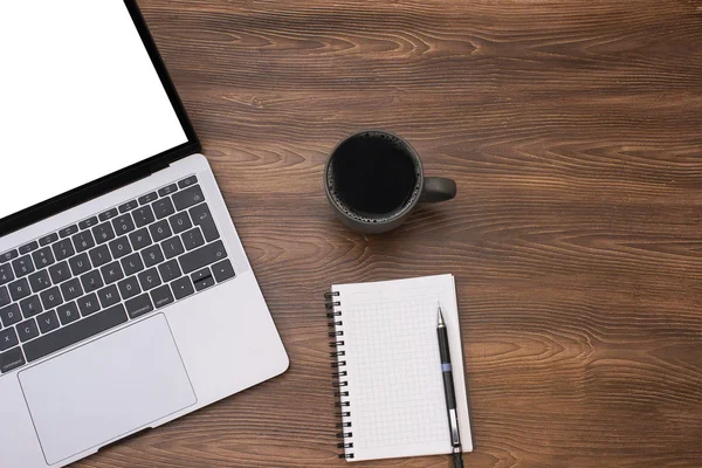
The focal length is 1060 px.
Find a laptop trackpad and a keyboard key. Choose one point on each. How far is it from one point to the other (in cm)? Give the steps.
Laptop trackpad: at (107, 390), depth ≈ 88.0 cm
Keyboard key: at (75, 332), depth ≈ 88.3 cm
Offset in the image plane ≈ 5.5 cm
Depth offset = 88.3 - 88.0 = 0.3 cm
Distance = sqrt(offset in the image plane^2 + depth offset^2) = sqrt(5.5^2 + 0.3^2) = 5.5 cm
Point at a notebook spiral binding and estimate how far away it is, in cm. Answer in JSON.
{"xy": [339, 372], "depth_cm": 89.0}
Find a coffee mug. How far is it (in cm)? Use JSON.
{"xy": [379, 181], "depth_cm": 85.5}
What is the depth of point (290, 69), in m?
0.949
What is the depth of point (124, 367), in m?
0.884
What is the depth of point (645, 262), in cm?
91.3
